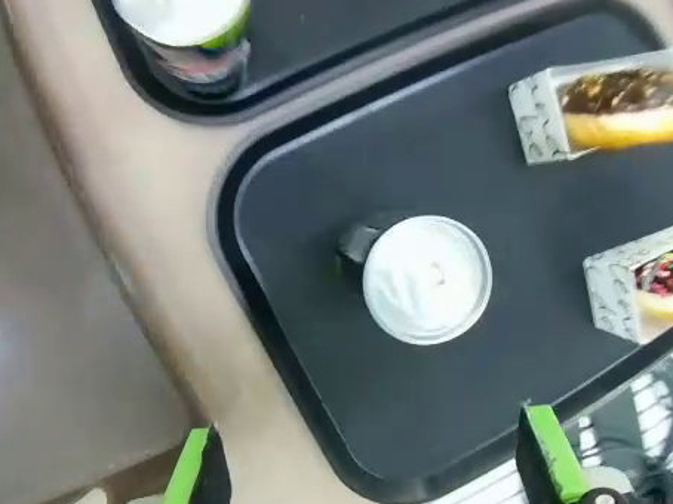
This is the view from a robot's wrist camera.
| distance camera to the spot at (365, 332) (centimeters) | 33 |
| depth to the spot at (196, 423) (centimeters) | 32 |
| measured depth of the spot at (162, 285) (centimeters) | 31 |
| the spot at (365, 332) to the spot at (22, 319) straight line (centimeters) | 22 |
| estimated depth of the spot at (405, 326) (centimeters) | 21 |
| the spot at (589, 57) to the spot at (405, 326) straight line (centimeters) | 25 |
